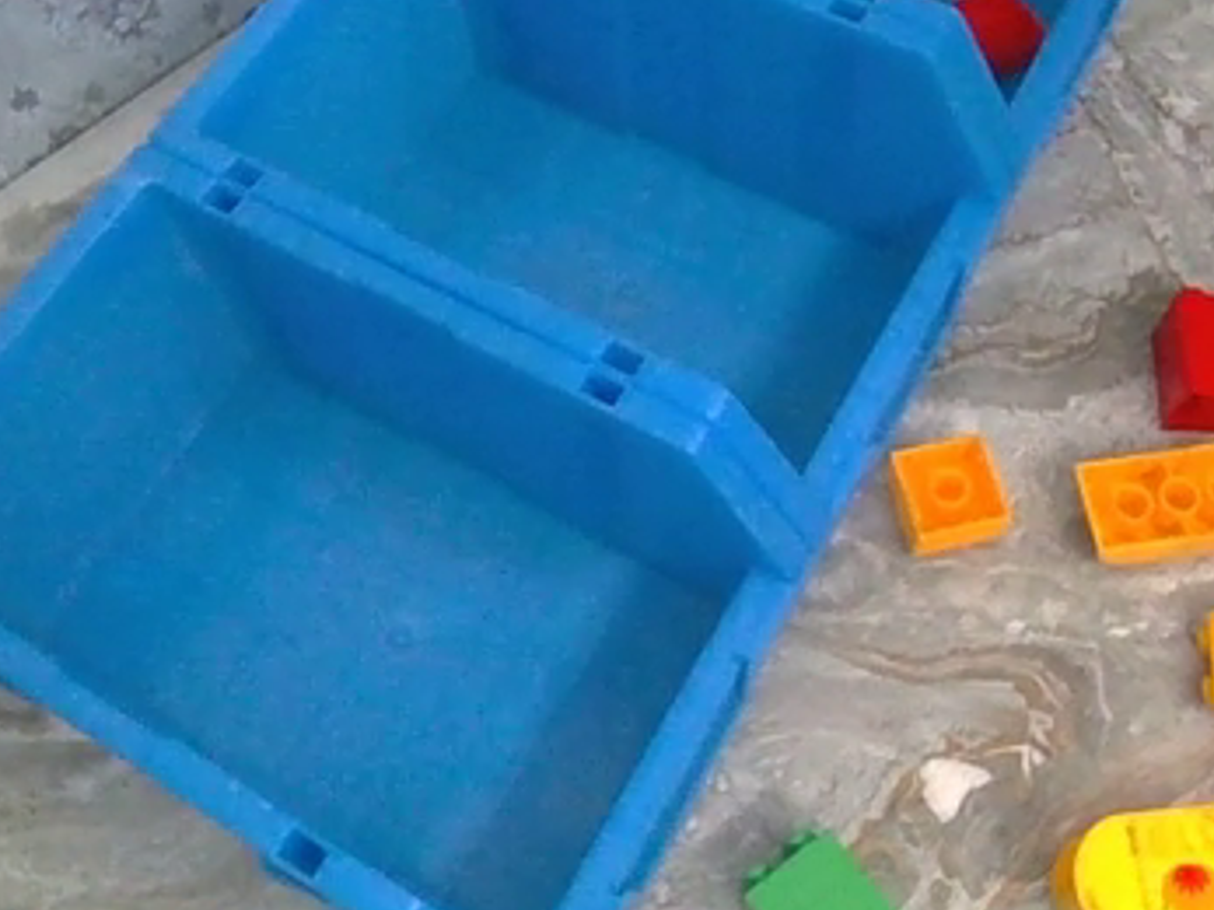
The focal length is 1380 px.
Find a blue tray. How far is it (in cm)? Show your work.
Pixel: (393, 474)
Endpoints: (236, 42), (891, 425)
Size in pixels = sqrt((891 - 236)^2 + (425 - 42)^2) = 759 px
True size ≈ 24.4 cm
Distance from the camera = focal length * true size / size in pixels = 1380 * 24.4 / 759 = 44.4 cm
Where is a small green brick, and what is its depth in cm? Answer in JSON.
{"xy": [813, 901], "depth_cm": 39.2}
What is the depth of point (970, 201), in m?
0.469
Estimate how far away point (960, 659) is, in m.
0.453
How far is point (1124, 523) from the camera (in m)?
0.450
